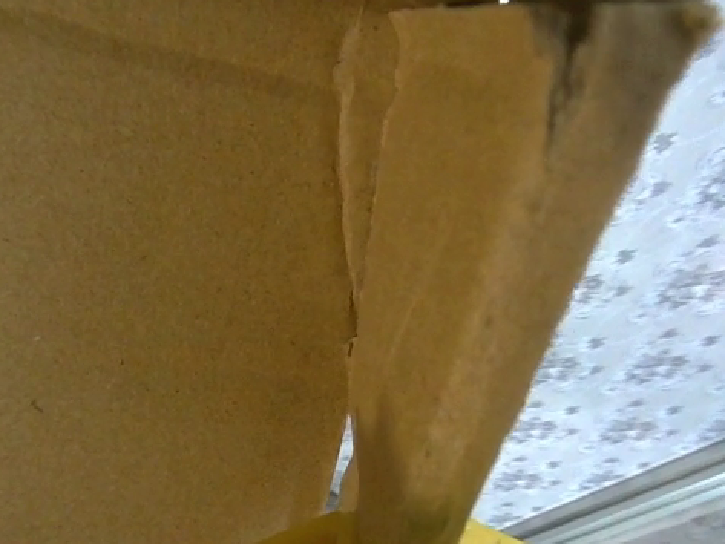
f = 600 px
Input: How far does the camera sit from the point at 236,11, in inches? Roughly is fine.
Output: That's 4 inches.
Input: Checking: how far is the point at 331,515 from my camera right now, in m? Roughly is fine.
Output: Close to 0.08 meters.
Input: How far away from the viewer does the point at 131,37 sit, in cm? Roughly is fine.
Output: Close to 10 centimeters.
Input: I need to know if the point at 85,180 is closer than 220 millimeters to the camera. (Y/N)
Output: Y
